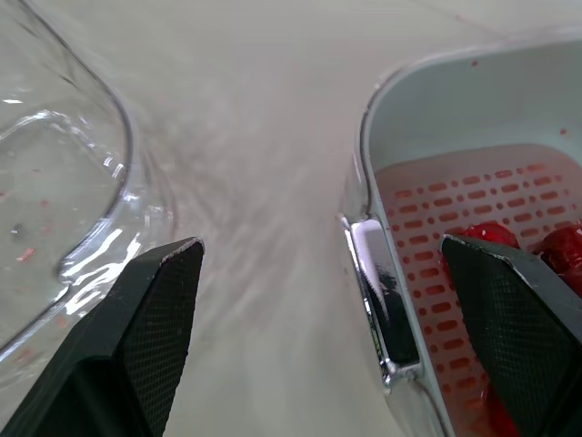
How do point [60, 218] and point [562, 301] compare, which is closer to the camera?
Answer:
point [562, 301]
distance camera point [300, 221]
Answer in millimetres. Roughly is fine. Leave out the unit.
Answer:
177
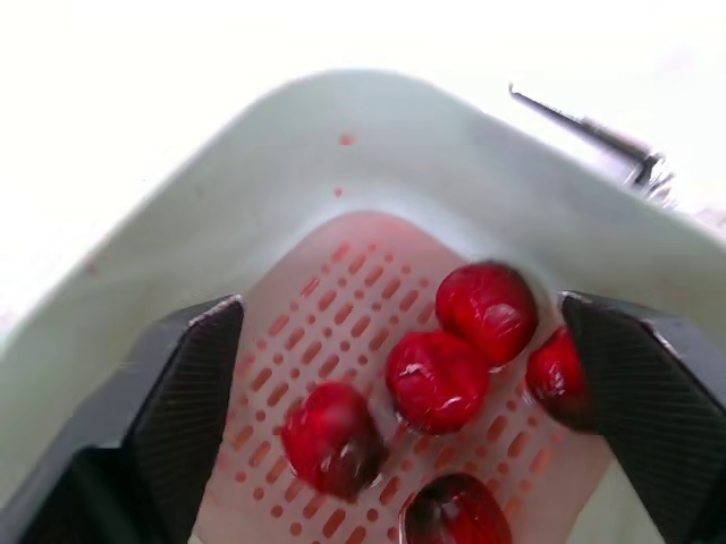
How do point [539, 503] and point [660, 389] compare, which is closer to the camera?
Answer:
point [660, 389]
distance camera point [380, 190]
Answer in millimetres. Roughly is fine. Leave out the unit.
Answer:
145
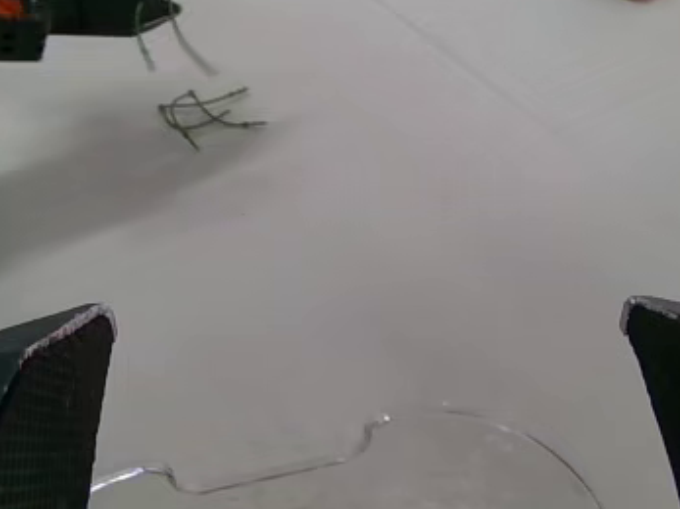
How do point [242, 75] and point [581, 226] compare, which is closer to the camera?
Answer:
point [581, 226]
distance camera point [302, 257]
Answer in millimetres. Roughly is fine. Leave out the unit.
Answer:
341
